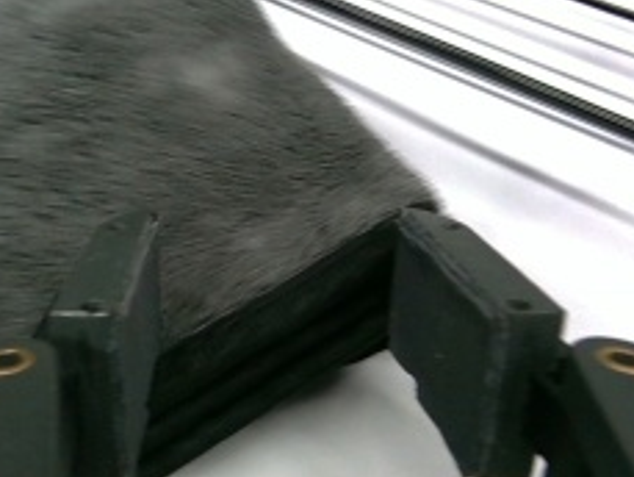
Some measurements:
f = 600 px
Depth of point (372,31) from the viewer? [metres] 0.184m
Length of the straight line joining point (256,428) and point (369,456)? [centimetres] 2.6cm
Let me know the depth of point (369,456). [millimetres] 119mm
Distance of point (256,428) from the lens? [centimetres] 10.5cm
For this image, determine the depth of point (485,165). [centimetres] 16.0cm
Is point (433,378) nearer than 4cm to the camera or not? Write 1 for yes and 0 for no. 0
